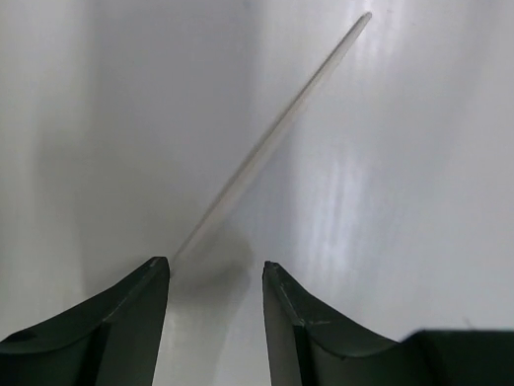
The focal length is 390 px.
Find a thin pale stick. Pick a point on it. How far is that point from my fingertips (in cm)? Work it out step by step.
Where the fingertips would meet: at (213, 270), depth ~ 14.9 cm
Thin pale stick: at (247, 173), depth ~ 15.2 cm
Forward = object depth - fingertip depth = 15.2 - 14.9 = 0.3 cm
Right of the fingertips ~ 1.3 cm
Down from the fingertips ~ -3.7 cm
Total distance = sqrt(forward**2 + right**2 + down**2) = sqrt(0.3**2 + 1.3**2 + (-3.7)**2) = 3.9 cm
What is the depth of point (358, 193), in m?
0.162
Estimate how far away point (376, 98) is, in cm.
15.3
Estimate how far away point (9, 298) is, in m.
0.148
